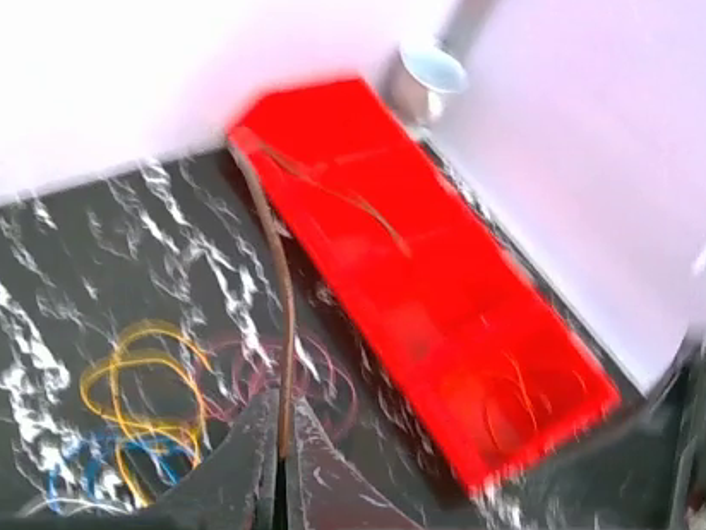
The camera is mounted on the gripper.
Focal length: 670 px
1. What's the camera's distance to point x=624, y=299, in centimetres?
84.4
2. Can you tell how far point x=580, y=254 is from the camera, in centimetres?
87.5
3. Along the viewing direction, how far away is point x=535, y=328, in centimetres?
71.6
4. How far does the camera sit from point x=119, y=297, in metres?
0.637
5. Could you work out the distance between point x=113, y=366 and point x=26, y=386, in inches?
3.0
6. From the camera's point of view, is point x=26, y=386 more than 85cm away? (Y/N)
N
